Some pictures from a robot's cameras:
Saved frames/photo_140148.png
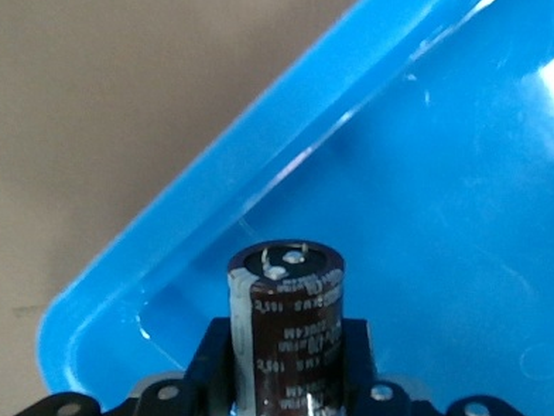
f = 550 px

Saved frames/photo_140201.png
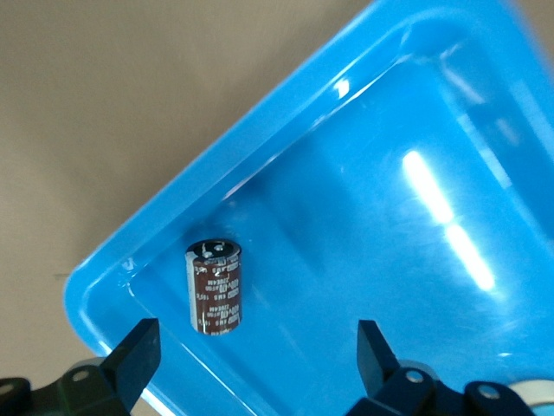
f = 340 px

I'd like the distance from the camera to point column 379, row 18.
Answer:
roughly 12.4 centimeters
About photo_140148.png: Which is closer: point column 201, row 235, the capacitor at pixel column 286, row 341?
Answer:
the capacitor at pixel column 286, row 341
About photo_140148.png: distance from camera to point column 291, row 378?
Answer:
roughly 13.7 centimeters
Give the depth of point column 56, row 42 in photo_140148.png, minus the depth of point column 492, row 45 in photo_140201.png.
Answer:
5.7 centimeters
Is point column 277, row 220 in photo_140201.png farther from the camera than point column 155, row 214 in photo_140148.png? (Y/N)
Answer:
Y
